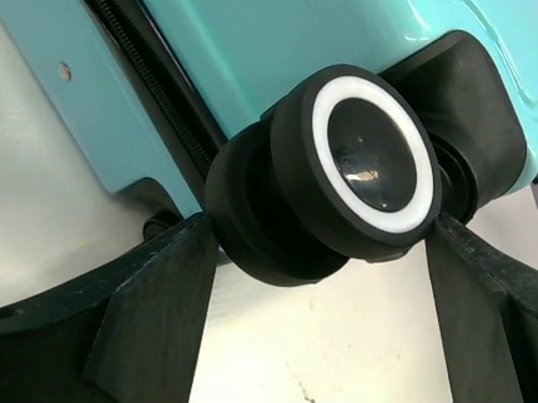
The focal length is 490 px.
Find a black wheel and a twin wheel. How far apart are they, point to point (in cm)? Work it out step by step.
Black wheel: at (259, 231), depth ≈ 13.1 cm
Twin wheel: at (331, 181), depth ≈ 11.8 cm
Difference across the image ≈ 2.4 cm
Depth difference = 13.1 - 11.8 = 1.3 cm
Straight-line distance = sqrt(difference across the image^2 + depth difference^2) = sqrt(2.4^2 + 1.3^2) = 2.7 cm
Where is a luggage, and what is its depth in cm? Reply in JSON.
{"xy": [322, 54], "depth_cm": 16.1}
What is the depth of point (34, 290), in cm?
25.4
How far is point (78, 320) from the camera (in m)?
0.071
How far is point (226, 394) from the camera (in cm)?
31.5
